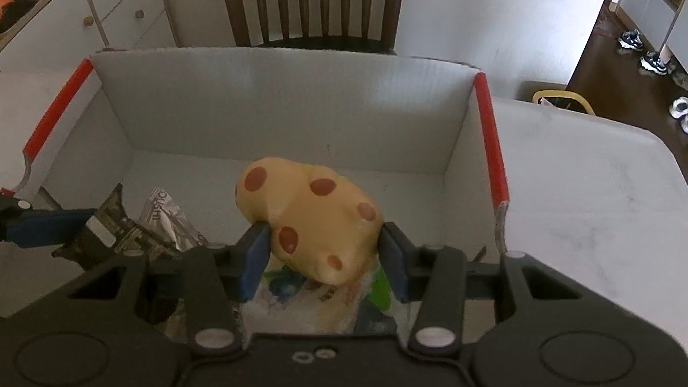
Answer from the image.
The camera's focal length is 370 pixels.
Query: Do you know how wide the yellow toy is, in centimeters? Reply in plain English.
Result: The width across the yellow toy works out to 4.0 cm.
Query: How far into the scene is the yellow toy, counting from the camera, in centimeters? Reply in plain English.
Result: In this image, the depth of the yellow toy is roughly 13.3 cm.
